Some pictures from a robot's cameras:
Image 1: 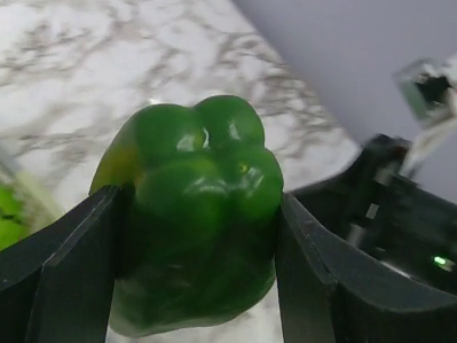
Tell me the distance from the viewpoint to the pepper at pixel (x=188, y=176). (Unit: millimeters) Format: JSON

{"answer_mm": 122}

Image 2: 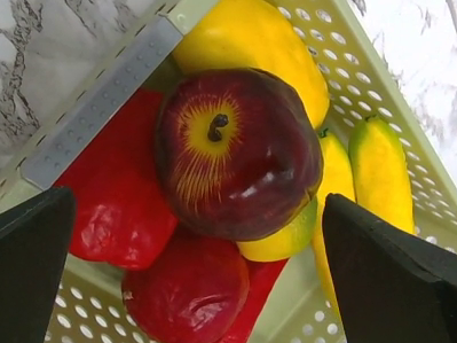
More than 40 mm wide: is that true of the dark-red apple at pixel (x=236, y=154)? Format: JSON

{"answer": true}

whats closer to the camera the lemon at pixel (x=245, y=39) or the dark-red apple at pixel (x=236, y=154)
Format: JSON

{"answer": "dark-red apple"}

